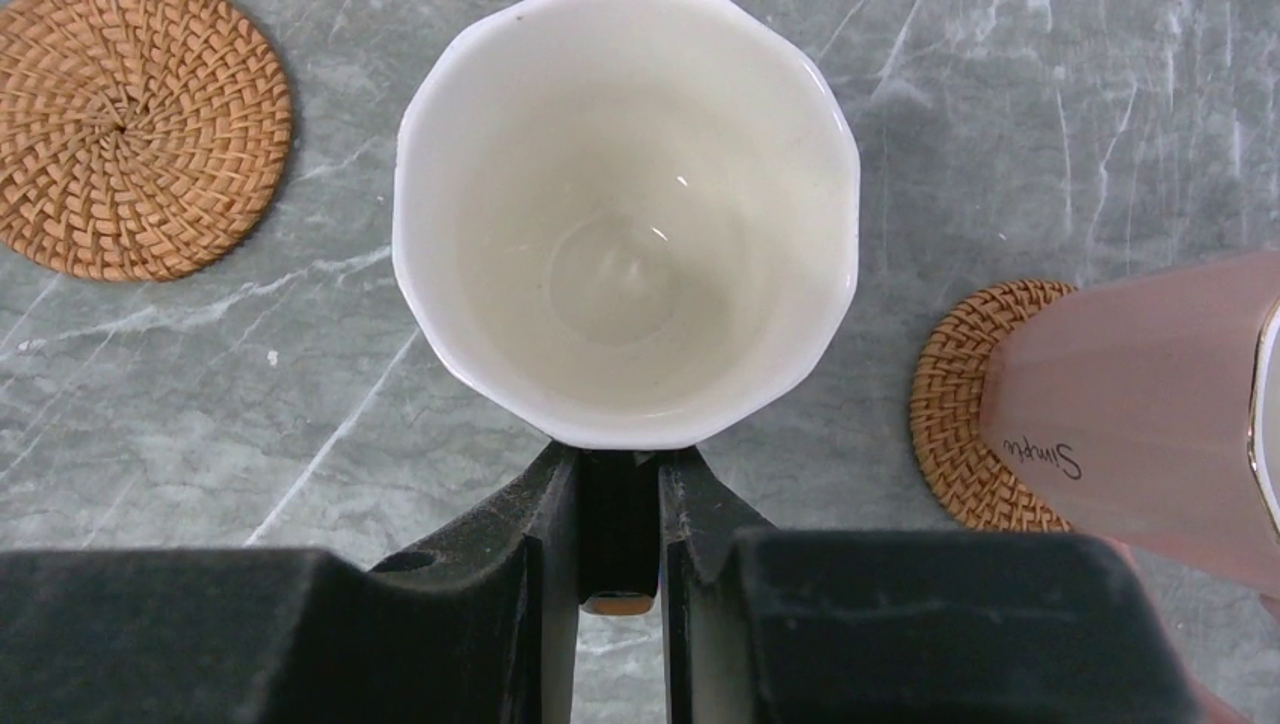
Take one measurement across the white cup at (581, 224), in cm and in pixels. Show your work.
True size ≈ 8.0 cm
Edge pixels: (394, 224), (856, 224)
Apparent size = 856 − 394 = 462 px
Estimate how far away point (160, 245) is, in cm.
21.5
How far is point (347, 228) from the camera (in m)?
0.23
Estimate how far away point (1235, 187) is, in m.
0.26
